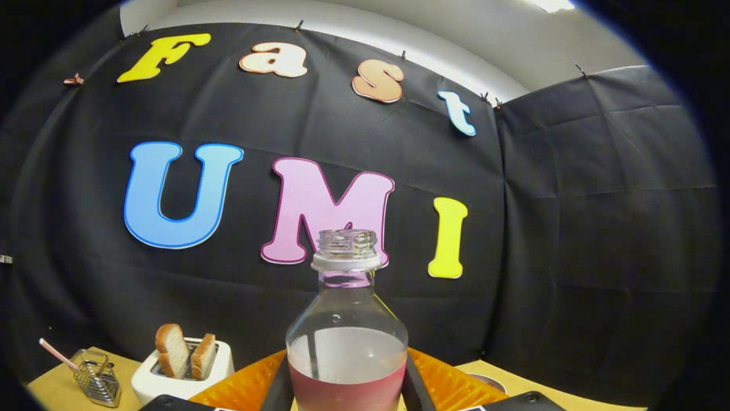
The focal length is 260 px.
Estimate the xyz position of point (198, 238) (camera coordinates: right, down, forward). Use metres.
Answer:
(-0.368, 0.071, 0.484)

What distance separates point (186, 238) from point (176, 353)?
0.314 meters

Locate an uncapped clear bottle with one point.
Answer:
(346, 361)

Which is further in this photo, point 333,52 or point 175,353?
point 333,52

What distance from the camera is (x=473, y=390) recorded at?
0.242 ft

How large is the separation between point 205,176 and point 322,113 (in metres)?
0.386

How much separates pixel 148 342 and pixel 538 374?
1.362 metres

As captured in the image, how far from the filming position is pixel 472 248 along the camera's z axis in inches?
35.63

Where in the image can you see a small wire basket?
[97, 379]

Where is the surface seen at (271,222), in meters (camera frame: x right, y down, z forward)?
(-0.217, 0.041, 0.574)

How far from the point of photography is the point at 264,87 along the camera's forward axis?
646mm

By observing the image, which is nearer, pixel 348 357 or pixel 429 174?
pixel 348 357

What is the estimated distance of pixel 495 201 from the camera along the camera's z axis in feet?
3.452

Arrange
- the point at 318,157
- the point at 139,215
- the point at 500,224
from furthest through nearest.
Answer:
1. the point at 500,224
2. the point at 318,157
3. the point at 139,215

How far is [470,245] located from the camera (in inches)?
35.53

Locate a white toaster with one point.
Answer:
(182, 378)

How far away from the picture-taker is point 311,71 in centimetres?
73.6

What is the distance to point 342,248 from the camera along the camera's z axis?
107mm

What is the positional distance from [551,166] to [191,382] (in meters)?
1.399

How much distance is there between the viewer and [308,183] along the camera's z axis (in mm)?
638
